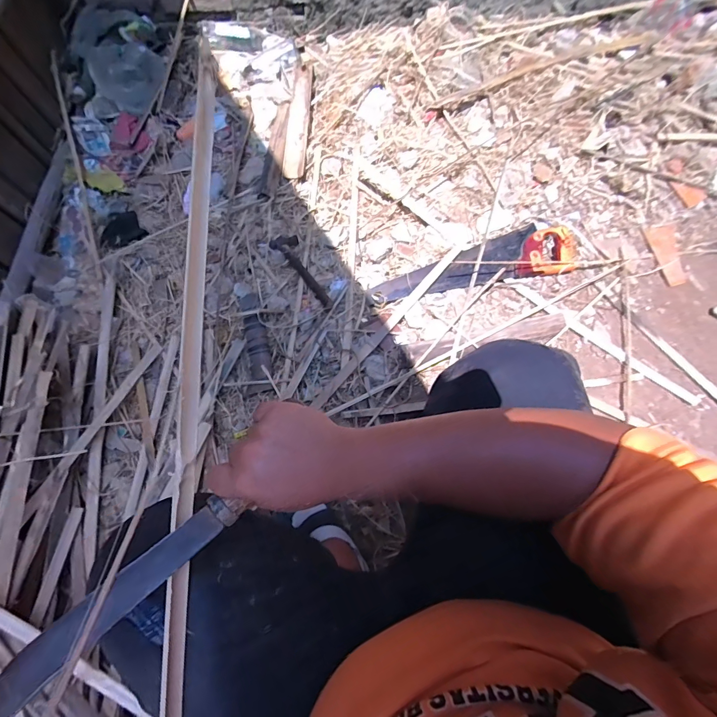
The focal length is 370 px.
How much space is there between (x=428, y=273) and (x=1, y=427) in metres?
0.89

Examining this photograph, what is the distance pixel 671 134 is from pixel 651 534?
1258 mm

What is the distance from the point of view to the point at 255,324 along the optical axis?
84.0cm

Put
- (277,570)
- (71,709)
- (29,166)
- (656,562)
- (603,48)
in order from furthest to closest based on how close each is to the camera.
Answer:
1. (603,48)
2. (29,166)
3. (71,709)
4. (277,570)
5. (656,562)

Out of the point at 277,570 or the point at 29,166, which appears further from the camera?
the point at 29,166

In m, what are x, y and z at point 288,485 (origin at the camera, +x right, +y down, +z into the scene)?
(-0.060, 0.108, 0.318)

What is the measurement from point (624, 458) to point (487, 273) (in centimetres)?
64.8

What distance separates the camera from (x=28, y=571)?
0.61m

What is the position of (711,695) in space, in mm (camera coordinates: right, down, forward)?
(175, 167, 185)

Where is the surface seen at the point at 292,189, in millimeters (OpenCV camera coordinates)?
(-171, -438, 966)

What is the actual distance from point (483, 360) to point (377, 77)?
1.03 metres

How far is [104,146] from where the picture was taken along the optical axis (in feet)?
3.35

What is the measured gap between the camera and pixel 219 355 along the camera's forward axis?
0.81 m

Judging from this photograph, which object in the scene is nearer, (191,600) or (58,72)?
(191,600)

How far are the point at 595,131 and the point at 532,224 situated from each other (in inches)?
12.64

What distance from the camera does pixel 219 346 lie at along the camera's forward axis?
81.8 centimetres

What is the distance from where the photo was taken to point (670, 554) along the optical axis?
22.0 centimetres

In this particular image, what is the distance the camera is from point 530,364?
400mm

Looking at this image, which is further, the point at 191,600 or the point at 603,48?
the point at 603,48

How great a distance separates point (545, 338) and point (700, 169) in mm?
695

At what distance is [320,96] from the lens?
1.06 metres

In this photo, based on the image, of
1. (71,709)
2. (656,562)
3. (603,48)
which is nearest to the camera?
(656,562)

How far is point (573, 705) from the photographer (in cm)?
21.5
